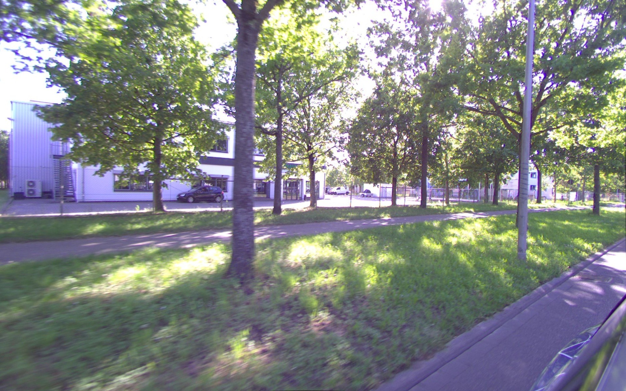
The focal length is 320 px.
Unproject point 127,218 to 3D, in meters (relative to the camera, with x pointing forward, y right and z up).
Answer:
(11.01, -6.18, -0.87)

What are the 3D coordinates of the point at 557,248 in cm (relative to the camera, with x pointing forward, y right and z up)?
(780, 599, -132)

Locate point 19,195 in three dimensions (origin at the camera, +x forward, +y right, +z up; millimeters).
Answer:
(28525, -25509, -331)

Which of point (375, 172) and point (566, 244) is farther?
point (375, 172)

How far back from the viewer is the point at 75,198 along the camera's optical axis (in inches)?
1004

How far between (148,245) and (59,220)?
18.0ft

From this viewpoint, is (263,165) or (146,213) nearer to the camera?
(146,213)

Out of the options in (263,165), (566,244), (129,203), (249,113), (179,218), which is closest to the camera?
(249,113)

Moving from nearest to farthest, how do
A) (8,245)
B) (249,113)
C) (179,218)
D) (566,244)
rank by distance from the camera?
(249,113)
(8,245)
(566,244)
(179,218)

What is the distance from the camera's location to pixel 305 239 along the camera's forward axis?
7.76 m

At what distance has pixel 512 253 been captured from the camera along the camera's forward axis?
7232 mm

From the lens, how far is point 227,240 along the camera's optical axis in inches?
306

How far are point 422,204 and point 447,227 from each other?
11.6 m

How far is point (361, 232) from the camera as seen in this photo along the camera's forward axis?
891 centimetres

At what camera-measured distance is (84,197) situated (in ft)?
82.9

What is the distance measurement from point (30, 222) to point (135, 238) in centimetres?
341

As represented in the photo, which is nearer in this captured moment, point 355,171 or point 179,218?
point 179,218

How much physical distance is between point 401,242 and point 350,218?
5.80 metres

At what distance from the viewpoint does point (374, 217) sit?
14.6 meters

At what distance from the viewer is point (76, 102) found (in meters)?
12.3

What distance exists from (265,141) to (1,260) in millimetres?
13257

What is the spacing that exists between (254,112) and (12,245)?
19.6ft

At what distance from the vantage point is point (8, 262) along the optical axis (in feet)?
16.7
